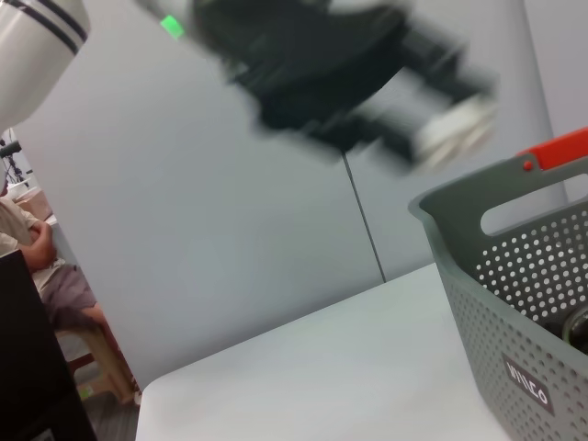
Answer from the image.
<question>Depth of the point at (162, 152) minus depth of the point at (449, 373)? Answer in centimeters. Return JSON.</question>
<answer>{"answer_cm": 16.9}</answer>
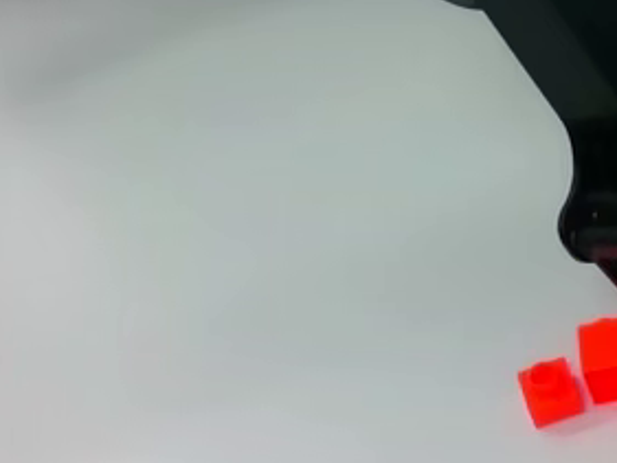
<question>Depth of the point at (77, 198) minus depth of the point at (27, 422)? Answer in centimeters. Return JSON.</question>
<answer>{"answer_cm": 8.9}</answer>
